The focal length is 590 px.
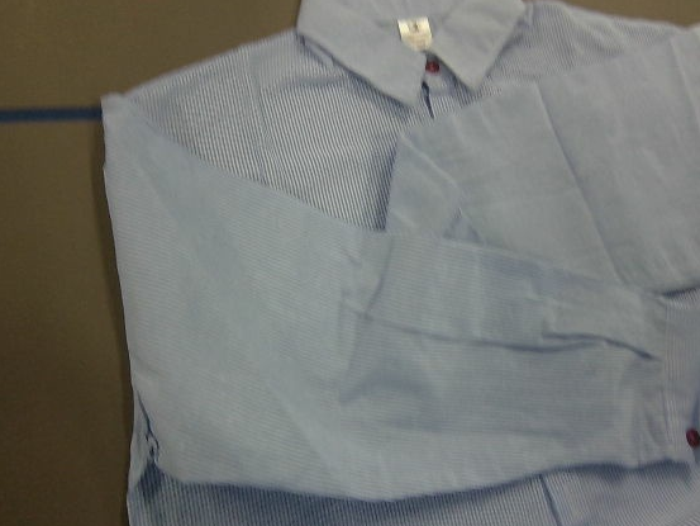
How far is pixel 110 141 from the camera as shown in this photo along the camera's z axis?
0.394m

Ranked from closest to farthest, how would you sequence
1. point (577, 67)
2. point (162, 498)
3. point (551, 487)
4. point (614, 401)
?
point (162, 498)
point (551, 487)
point (614, 401)
point (577, 67)

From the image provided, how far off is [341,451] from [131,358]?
147 millimetres

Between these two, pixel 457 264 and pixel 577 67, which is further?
pixel 577 67

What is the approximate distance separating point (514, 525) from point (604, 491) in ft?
0.239

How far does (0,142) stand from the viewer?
0.394 m

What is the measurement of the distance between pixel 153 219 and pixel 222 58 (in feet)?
0.443

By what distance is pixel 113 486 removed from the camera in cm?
35.3

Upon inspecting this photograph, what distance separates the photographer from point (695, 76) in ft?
1.727

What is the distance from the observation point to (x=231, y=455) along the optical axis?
1.185 feet

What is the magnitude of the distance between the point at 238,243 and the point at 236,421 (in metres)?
0.118

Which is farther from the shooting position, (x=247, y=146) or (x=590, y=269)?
(x=590, y=269)

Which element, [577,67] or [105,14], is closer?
[105,14]

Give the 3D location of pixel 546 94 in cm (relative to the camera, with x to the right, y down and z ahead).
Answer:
(15.7, -13.4, 47.8)

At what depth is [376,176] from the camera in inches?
17.14

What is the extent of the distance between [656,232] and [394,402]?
0.849 feet

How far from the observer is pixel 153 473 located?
359 millimetres

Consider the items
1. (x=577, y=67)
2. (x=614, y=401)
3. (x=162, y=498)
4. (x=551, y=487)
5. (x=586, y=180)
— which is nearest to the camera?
(x=162, y=498)

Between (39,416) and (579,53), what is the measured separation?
49.5 centimetres

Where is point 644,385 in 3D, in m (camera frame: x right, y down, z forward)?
(0.220, 0.092, 0.440)

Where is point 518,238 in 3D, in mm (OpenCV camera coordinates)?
(127, -18, 448)

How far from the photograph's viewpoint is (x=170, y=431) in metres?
0.357

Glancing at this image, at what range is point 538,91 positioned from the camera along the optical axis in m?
0.477
